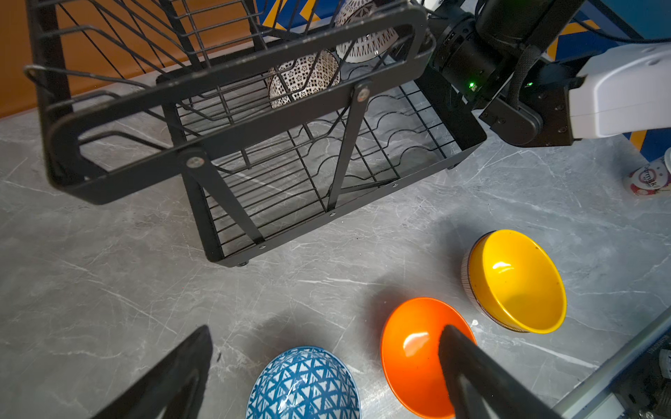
Input: Compute the left/right, up/down and forward/back components of the move to the patterned bowl @ <306, 387>, in the hand frame.
Output: Left 2.7 cm / down 22.5 cm / forward 9.8 cm
Input: Could you say whether the yellow bowl @ <516, 284> or the orange bowl @ <416, 325> is closer to the end effector tips?
Output: The orange bowl
Input: can u tell if the dish rack @ <285, 168> is left or right of gripper
Output: Left
Input: What's the approach-axis offset to the dish rack @ <285, 168> from the fingertips?
Output: 30.2 cm
